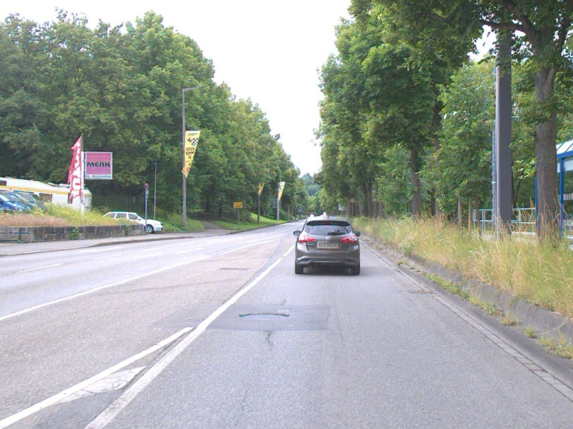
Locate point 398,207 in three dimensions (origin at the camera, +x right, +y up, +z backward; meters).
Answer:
(7.12, 0.45, -47.83)

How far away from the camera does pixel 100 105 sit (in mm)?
65550

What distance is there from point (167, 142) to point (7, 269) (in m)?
42.7

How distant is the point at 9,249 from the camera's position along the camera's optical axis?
30993mm

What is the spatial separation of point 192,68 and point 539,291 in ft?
191

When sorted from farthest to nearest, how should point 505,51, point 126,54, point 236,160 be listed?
point 236,160 > point 126,54 > point 505,51

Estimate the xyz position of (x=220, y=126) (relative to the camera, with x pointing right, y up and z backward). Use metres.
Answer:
(-6.67, 8.61, -77.98)

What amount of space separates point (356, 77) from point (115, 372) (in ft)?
78.8

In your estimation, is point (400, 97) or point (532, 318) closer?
point (532, 318)

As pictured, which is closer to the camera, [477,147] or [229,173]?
[477,147]

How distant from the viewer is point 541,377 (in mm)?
7216

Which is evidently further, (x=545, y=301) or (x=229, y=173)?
(x=229, y=173)

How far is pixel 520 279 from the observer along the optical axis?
11.1m

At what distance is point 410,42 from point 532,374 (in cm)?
1244

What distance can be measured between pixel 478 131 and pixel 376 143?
19786 mm

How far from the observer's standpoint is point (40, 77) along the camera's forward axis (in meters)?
59.6

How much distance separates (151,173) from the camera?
6437cm

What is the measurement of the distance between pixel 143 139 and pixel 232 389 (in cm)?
5559

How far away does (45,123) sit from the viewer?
192 feet

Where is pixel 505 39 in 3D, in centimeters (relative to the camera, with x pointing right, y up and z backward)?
(502, 383, -1701)

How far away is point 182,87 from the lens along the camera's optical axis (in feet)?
213

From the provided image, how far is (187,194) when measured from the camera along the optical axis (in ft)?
204

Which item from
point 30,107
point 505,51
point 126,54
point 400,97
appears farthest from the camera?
point 126,54
